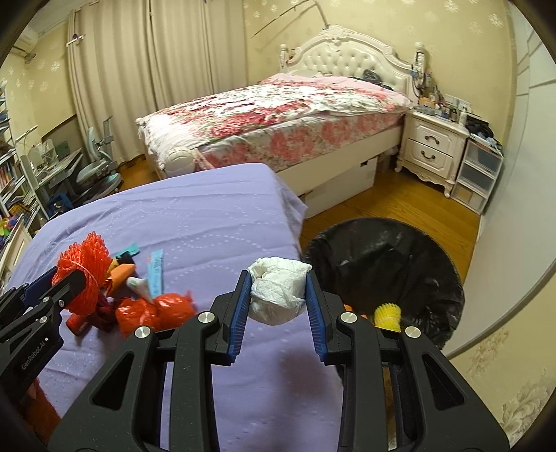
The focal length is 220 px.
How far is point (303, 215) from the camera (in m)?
0.443
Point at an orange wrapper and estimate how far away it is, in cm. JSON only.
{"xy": [120, 273], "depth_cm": 19.0}
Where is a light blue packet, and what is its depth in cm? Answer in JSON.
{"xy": [157, 269], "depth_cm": 22.2}
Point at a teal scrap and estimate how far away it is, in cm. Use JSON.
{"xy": [130, 249], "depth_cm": 25.2}
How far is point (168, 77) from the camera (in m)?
1.965
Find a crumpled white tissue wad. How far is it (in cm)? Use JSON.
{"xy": [278, 292], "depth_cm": 10.3}
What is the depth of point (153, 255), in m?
0.244
